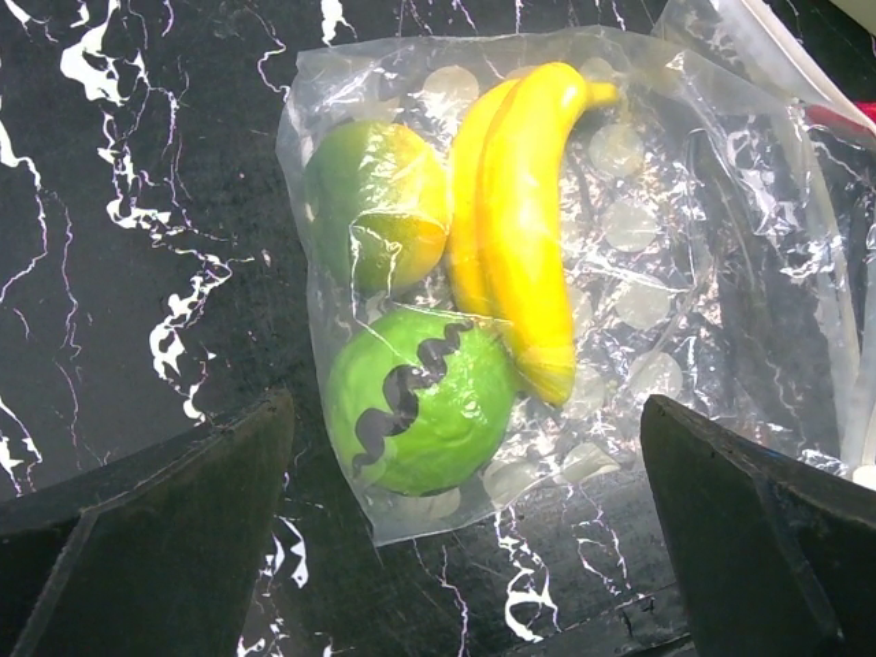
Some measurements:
For someone facing the camera, would it be right to tell them the yellow banana at pixel x=550, y=96 is on their left compared to the black squiggle at pixel x=409, y=379?
A: yes B: no
=> A
If a vertical line swept across the image from left to right, which would it hit last: the yellow banana at pixel x=550, y=96 or the black squiggle at pixel x=409, y=379?
A: the yellow banana B: the black squiggle
=> A
